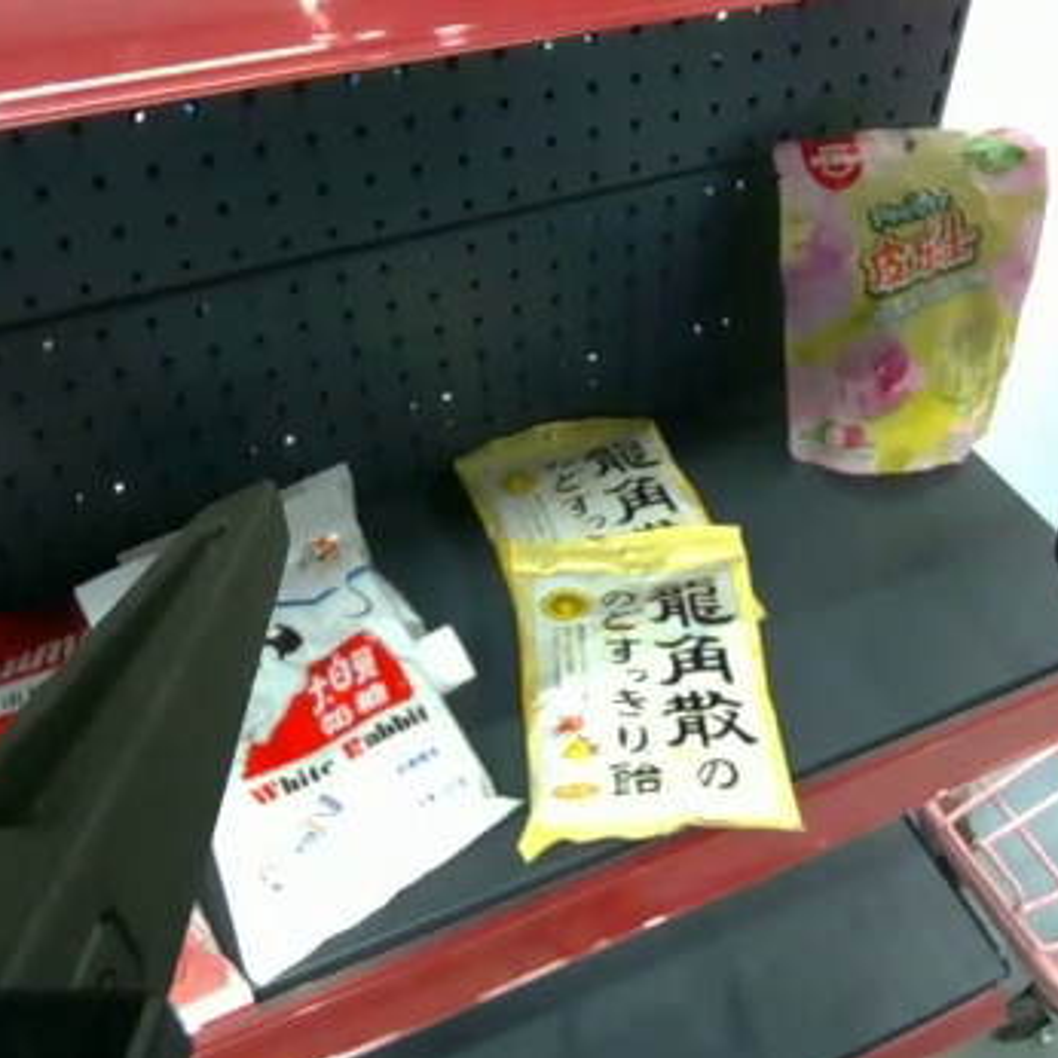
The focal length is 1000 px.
1. Hey, how wide's the crisp bag near 915,203 in centimeters?
15.4
